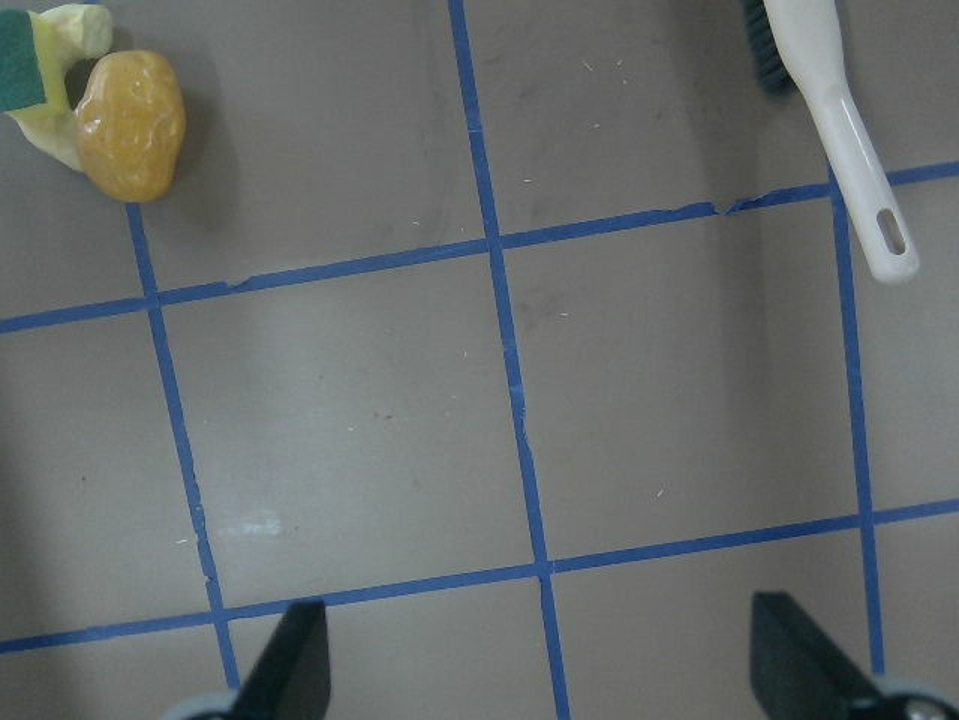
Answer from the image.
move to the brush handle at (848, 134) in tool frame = Right 201 mm, up 165 mm, forward 268 mm.
